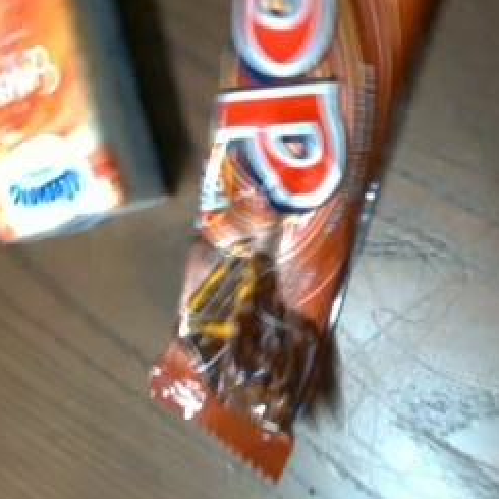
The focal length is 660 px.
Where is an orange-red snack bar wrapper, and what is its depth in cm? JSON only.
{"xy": [330, 5], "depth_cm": 15.2}
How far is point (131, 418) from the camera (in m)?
0.23
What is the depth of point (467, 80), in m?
0.16
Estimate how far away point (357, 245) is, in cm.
18.2
